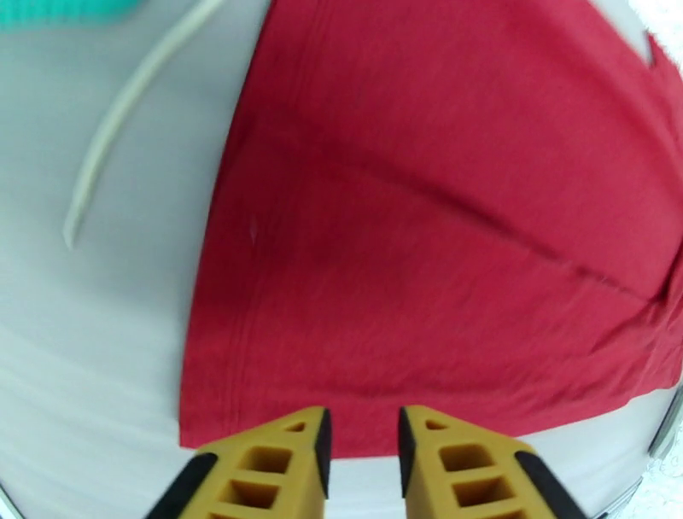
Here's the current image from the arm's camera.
> Measure how far the shirt at pixel [444, 213] and the spot at pixel [411, 327] are from each other. (in inches)
About 2.1 inches.
> Does the shirt at pixel [444, 213] lie farther from the camera than the spot at pixel [258, 201]?
Yes.
> How far back is the spot at pixel [370, 233] relative to the spot at pixel [91, 192], as seen by the camera, in inches?
About 1.6 inches.
> At what distance from the camera does the spot at pixel [411, 327] appear, in inches?
About 6.3 inches.
> Need depth of the spot at pixel [583, 324] from the camera. (in inches)
About 8.3 inches.
